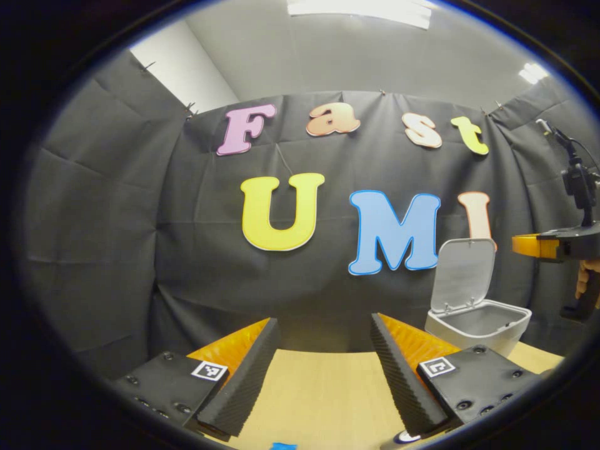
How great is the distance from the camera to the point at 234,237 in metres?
0.69

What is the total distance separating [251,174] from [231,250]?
0.32m

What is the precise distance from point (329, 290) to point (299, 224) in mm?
261

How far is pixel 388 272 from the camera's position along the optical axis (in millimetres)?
583

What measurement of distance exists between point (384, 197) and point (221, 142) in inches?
27.93

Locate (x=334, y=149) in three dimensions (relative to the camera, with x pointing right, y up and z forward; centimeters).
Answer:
(11.5, 30.9, 66.2)

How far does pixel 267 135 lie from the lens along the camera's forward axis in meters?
0.72

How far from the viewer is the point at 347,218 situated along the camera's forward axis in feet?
2.03

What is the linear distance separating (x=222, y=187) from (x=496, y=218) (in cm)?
104.2

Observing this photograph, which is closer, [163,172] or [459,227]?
[459,227]

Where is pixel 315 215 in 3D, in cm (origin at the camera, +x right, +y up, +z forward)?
(4.9, 3.3, 64.1)

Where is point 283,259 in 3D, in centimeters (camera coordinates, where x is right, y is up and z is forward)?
(-5.5, -12.5, 64.3)

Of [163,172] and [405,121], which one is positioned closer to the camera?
[405,121]

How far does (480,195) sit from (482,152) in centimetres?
21.0

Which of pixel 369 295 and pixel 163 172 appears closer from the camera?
pixel 369 295

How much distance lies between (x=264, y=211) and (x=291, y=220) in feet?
0.32

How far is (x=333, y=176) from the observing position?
64.8 centimetres

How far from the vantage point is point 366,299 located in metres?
0.59

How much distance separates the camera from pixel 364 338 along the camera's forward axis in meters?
0.57

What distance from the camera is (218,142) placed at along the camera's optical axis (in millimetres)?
766

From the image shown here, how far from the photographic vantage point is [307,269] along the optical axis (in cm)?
62.7
